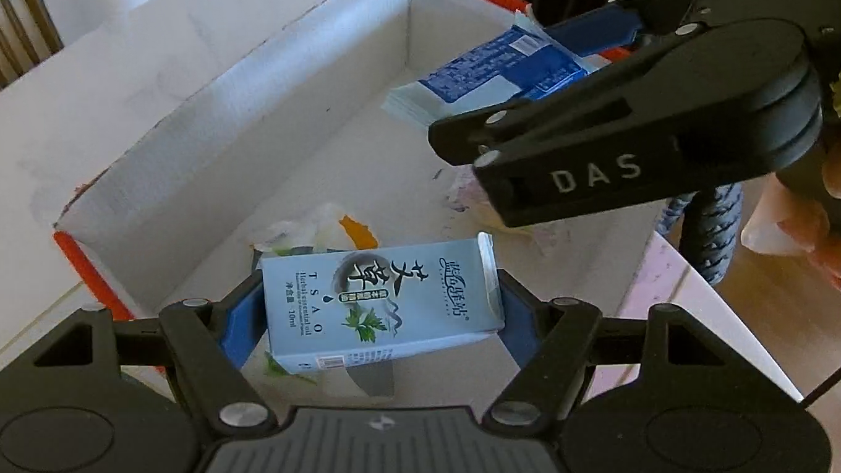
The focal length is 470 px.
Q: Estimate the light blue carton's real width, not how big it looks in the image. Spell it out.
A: Three centimetres.
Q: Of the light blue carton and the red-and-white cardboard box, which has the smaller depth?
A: The light blue carton.
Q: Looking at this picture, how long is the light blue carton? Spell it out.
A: Six centimetres.
